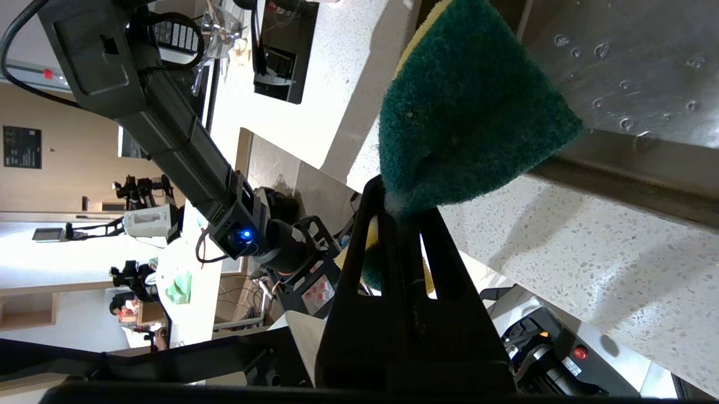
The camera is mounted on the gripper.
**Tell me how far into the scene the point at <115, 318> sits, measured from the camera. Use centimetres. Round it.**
441cm

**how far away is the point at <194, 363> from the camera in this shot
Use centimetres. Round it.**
28cm

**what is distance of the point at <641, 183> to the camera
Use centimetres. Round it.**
42cm

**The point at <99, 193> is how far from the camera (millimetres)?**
2858mm

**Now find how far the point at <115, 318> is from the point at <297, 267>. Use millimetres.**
4948mm

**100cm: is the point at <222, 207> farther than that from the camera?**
No

